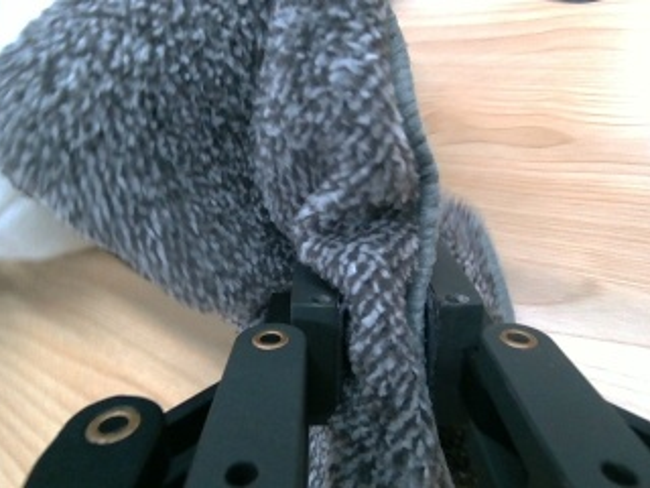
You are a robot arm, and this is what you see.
What depth does the camera see the spot at pixel <340, 133> at? -> 7.6 cm.
The spot at pixel <175, 334> — depth? -> 19.3 cm.
How far into the scene is the grey cloth seen at <370, 306>, counting from the camera? -> 7.1 cm.
So how far away from us is the spot at pixel <228, 253> in this picture? -> 9.2 cm.
